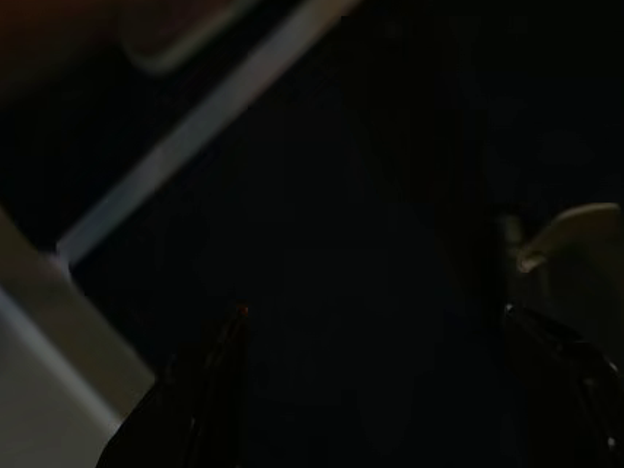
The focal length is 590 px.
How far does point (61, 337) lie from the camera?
521 millimetres

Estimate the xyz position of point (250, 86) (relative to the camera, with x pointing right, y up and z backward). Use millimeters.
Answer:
(-57, 137, -559)

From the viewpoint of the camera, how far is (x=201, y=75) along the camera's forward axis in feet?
1.848

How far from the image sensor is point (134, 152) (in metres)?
0.580

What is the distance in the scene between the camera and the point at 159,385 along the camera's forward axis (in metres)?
0.083

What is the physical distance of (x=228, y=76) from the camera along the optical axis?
1.840ft

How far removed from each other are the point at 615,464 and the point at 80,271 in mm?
602

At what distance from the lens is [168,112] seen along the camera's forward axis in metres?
0.571

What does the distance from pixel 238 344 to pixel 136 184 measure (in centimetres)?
51.6

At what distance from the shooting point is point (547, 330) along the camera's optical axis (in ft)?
0.310

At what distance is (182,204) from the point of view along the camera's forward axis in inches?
22.76

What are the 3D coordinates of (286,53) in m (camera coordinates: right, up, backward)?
(-0.023, 0.166, -0.552)

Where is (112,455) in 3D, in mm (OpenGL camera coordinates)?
(-25, -28, -74)

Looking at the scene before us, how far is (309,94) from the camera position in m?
0.553

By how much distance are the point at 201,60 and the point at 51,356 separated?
0.299 m
